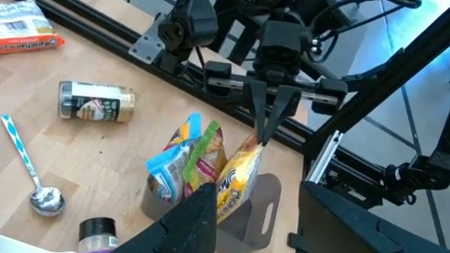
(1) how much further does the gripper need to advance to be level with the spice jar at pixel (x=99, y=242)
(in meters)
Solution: 0.200 m
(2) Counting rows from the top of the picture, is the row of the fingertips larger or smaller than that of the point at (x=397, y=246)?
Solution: smaller
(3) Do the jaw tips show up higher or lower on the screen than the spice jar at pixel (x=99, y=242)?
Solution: higher
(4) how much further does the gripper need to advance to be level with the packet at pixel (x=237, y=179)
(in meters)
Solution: 0.196 m
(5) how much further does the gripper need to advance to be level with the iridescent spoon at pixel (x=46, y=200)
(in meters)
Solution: 0.238 m
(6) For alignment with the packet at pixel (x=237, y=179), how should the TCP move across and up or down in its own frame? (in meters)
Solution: 0.001 m left, 0.097 m down
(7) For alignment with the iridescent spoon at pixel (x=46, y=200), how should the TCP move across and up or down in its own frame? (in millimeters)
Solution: 245 mm left, 150 mm down
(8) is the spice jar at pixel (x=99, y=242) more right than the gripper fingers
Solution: no
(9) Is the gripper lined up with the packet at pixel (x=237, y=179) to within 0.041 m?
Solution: no
